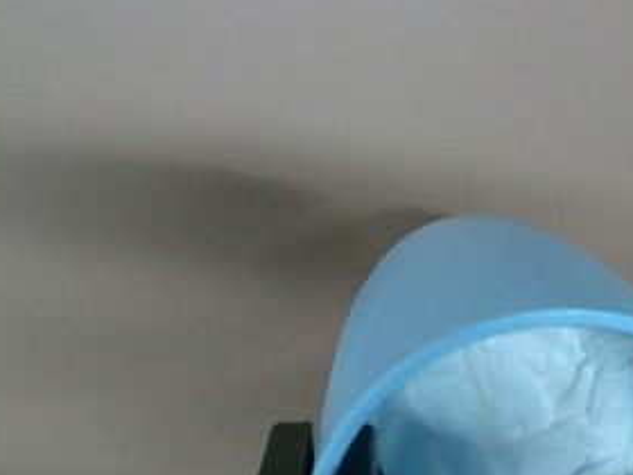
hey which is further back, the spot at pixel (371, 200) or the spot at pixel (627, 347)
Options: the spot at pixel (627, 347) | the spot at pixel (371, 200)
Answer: the spot at pixel (371, 200)
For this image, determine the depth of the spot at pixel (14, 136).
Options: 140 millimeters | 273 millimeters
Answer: 273 millimeters
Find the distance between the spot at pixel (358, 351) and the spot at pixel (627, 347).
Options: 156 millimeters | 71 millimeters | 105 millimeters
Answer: 71 millimeters
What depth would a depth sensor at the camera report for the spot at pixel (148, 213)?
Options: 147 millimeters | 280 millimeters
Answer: 280 millimeters
